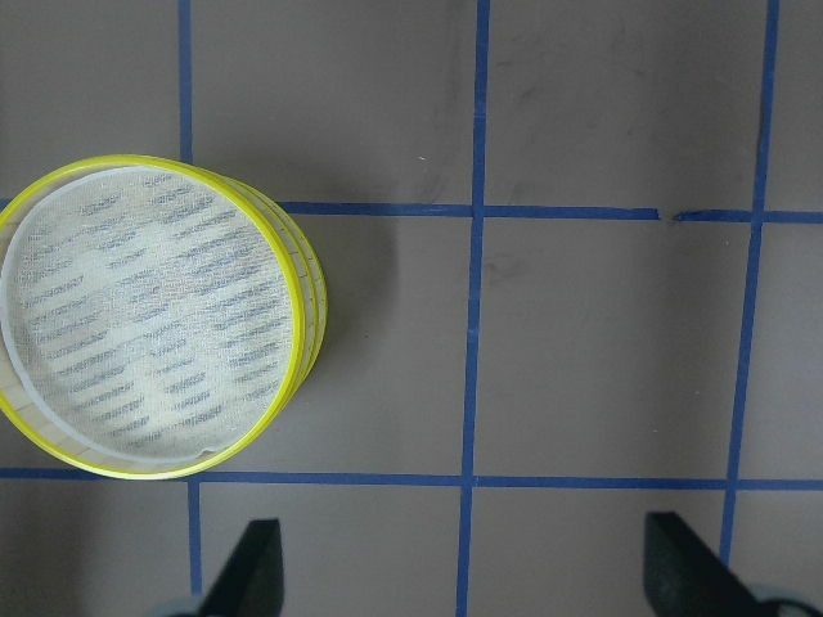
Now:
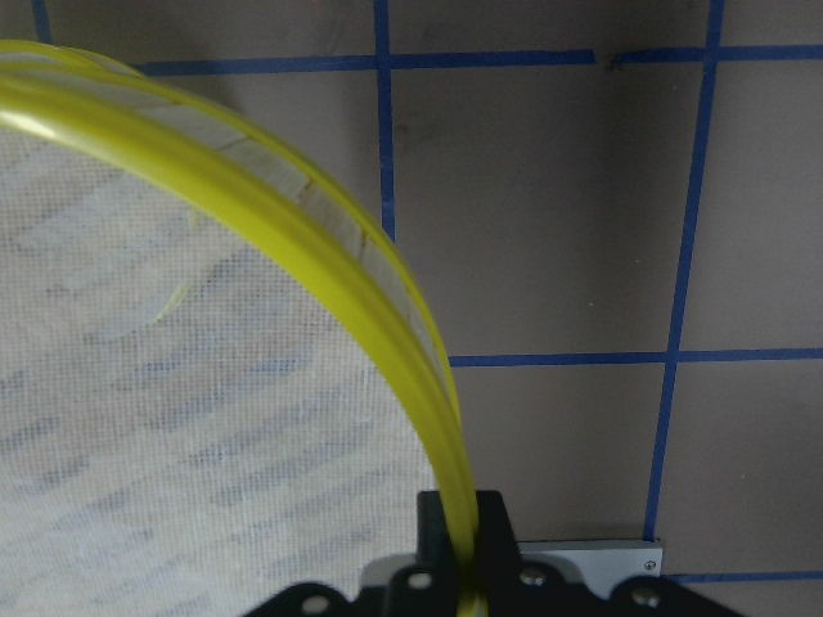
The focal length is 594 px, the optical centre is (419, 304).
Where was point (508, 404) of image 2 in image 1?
[575, 527]
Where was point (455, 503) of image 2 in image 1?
moved
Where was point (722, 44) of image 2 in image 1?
[766, 209]
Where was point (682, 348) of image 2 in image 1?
[741, 477]
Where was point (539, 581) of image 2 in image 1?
on the gripper
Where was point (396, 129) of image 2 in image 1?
[485, 266]
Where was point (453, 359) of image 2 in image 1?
[525, 479]
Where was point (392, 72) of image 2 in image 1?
[485, 219]
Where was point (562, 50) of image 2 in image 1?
[631, 208]
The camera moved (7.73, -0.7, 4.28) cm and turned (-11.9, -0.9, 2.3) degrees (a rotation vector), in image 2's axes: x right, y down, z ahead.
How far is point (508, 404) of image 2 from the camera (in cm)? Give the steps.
Match in image 1: (575, 527)
Lens distortion: small
With the camera's turn undone = (575, 527) rotated by (11.9, 0.9, -2.3) degrees = (583, 389)
Shift in x = 583 − 508 = 75 px
Pixels from centre = 583 − 419 = 164 px
Depth = (focal length × move right − pixels from centre × move ahead) ÷ shift = (594 × 7.73 − 164 × 4.28) ÷ 75 = (4591.62 − 701.92) ÷ 75 = 3889.7 ÷ 75 = 51.9 cm
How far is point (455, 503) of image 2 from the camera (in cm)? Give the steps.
Match in image 1: it moved, so can't triangulate
Estimated depth ≈ 12.2 cm
